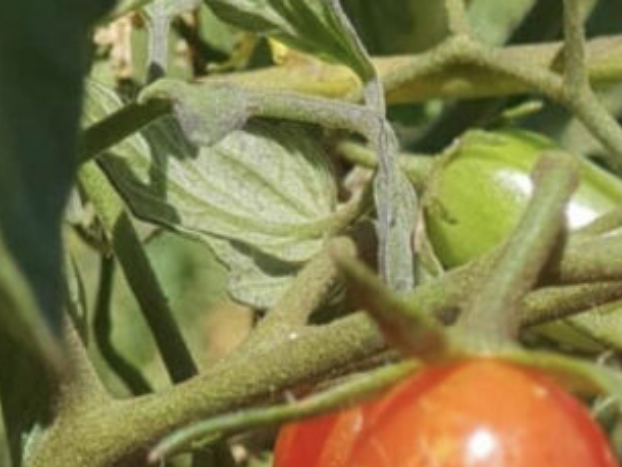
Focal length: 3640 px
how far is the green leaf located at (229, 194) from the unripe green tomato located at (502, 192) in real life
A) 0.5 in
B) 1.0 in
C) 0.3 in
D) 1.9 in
D
